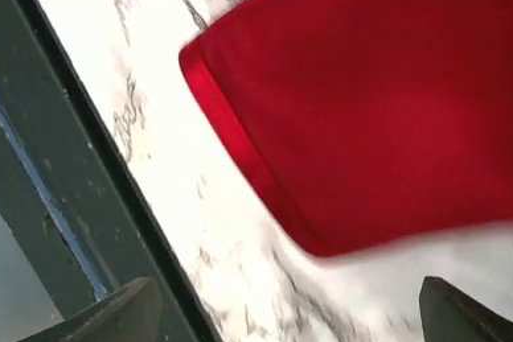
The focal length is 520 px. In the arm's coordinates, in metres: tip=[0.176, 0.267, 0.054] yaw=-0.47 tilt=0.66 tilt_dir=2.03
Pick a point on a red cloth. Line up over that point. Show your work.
Red cloth: at (488, 61)
Where the gripper would land: (318, 262)
Gap right in the image ≈ 0.042 m
Gap up in the image ≈ 0.065 m
Image right, in the arm's axes = (cos(yaw), sin(yaw)) = (cos(-0.47), sin(-0.47)) = (0.892, -0.453)
Image up, in the arm's axes = (-sin(yaw), cos(yaw)) = (0.453, 0.892)
Move = gap right · image right + gap up · image up = 0.042 · (0.892, -0.453) + 0.065 · (0.453, 0.892) = (0.067, 0.039) m
Target = tip + move = (0.176, 0.267) + (0.067, 0.039) = (0.243, 0.306) m
Distance to move = √(0.067² + 0.039²) = 0.078 m
Already lined up (within 0.02 m)? 0.078 ≥ 0.02, so no
